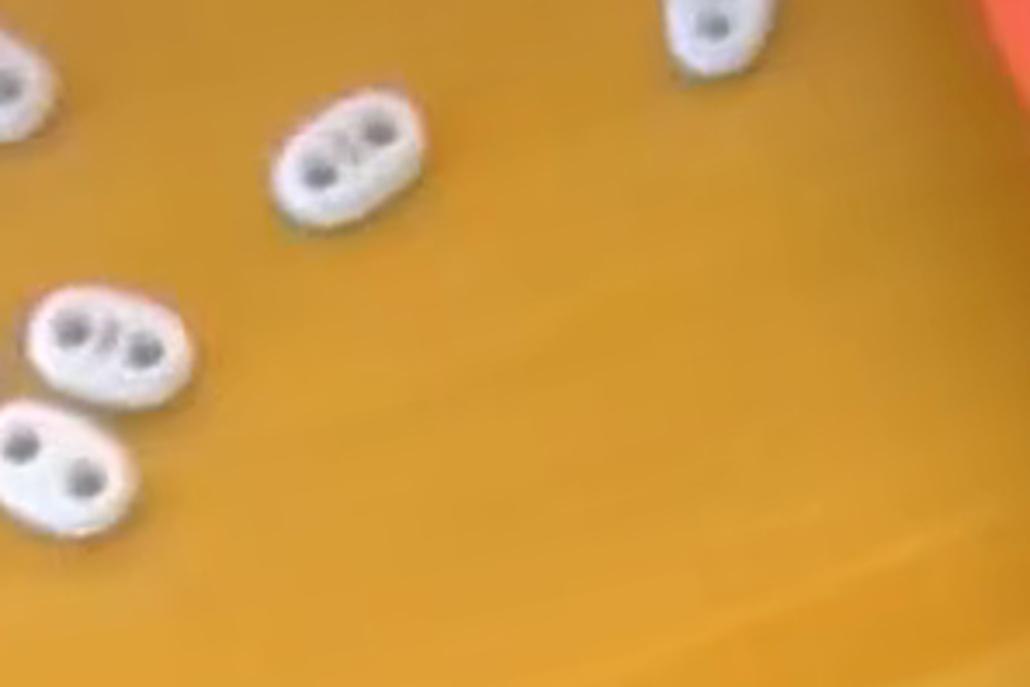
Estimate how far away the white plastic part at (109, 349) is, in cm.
35.5
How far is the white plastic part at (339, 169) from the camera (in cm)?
36.4
